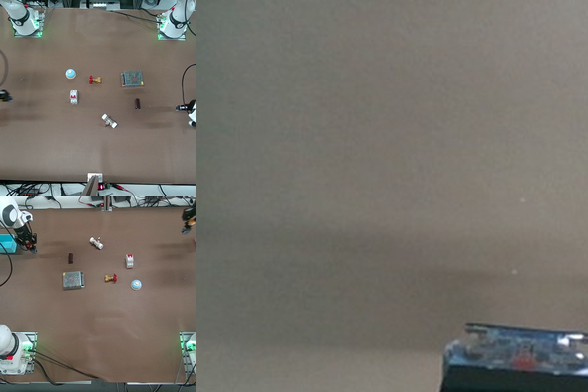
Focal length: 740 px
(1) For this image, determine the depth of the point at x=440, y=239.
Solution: The point at x=440, y=239 sits about 22.3 centimetres away.
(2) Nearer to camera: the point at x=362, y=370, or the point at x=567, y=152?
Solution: The point at x=567, y=152, by the look of it.
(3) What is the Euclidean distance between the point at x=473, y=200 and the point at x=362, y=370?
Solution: Just about 6.9 centimetres.
